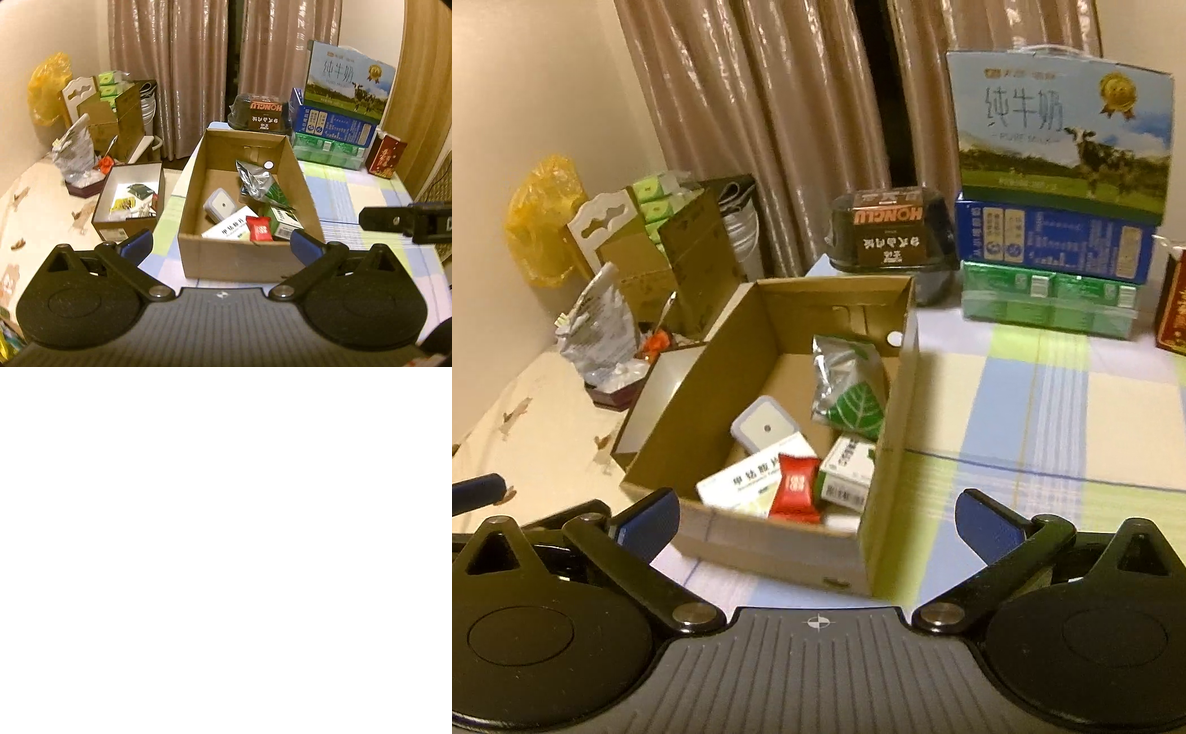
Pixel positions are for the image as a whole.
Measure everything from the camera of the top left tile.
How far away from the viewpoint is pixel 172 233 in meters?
0.42

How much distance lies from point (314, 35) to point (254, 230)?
59.25 inches

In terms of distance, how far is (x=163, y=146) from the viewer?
182.1 centimetres

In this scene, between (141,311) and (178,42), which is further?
(178,42)

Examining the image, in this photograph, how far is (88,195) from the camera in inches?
33.44

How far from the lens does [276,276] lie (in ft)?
1.06

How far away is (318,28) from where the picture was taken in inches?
44.23

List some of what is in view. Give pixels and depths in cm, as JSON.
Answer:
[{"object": "grey-white square case", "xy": [222, 208], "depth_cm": 43.4}, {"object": "green-white carton", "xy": [283, 222], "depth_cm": 35.1}, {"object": "white medicine box", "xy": [229, 229], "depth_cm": 37.4}, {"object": "crumpled silver-green pouch", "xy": [261, 184], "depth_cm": 43.9}, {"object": "open cardboard box", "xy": [248, 254], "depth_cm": 27.9}, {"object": "red candy", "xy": [259, 229], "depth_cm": 36.0}]

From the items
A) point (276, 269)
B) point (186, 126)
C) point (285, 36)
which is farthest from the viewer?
point (186, 126)

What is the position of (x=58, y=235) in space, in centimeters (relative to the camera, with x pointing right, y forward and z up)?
(-68.9, 66.7, -23.8)

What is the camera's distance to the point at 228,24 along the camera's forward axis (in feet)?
4.05

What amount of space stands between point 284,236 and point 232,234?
0.306 ft

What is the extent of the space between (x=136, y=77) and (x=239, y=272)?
1.81m

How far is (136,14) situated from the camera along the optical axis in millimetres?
1200

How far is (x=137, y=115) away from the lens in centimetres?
127.8

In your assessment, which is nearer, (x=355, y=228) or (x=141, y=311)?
(x=141, y=311)

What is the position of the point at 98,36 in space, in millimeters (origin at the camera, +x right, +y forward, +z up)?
(-1108, 1315, 1275)

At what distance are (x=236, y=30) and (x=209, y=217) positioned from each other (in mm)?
1457
